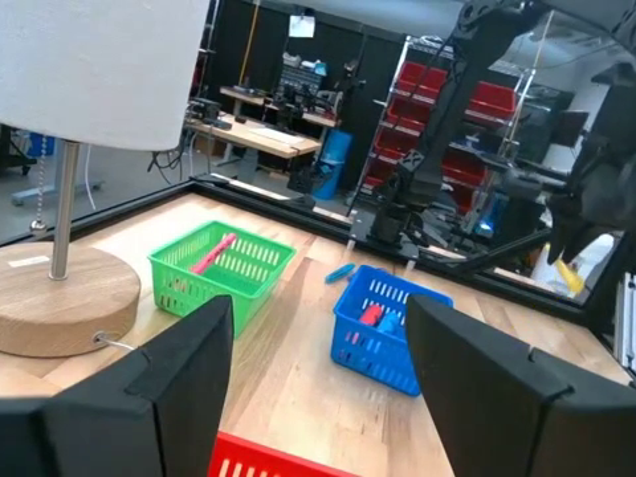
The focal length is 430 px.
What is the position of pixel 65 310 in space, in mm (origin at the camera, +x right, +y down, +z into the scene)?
(-197, 57, 319)

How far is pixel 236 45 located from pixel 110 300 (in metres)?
5.559

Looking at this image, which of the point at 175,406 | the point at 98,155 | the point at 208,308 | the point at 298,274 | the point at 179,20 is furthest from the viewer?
the point at 98,155

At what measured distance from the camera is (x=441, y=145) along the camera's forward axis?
69.8cm

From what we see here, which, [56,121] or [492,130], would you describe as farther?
[492,130]

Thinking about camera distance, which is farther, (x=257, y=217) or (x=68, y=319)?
(x=257, y=217)

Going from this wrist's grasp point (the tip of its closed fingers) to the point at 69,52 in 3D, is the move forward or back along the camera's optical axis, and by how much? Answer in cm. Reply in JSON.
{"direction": "forward", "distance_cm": 13.8}

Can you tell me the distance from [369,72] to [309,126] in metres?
0.967

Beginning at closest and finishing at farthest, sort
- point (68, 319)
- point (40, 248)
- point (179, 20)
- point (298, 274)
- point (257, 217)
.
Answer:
point (179, 20)
point (68, 319)
point (40, 248)
point (298, 274)
point (257, 217)

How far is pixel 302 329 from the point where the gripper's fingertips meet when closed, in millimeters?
367

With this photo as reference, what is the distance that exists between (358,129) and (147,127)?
4748mm

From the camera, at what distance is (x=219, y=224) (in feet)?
1.733

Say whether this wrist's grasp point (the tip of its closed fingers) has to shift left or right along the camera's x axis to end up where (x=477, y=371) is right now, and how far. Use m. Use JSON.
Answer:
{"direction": "right", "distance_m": 0.026}

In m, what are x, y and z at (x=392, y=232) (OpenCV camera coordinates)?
(0.130, -0.010, 0.768)

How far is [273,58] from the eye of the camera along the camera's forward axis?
520.4 centimetres

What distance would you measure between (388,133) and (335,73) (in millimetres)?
1102

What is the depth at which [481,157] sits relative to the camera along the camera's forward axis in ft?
13.043

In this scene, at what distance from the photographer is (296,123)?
482.6 cm

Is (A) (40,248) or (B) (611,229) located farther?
(B) (611,229)

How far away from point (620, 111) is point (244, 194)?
0.598 metres

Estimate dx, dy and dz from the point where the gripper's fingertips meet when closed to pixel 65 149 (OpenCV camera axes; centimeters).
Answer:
(-18.3, -8.5, 18.5)

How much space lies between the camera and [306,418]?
1.126 ft

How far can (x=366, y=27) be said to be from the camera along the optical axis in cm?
496.5

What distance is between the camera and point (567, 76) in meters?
4.183

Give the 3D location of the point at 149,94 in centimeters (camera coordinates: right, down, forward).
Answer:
(-11.3, -9.6, 28.0)

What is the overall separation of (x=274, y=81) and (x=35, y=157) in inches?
116.46

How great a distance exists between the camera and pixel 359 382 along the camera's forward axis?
40.9 cm
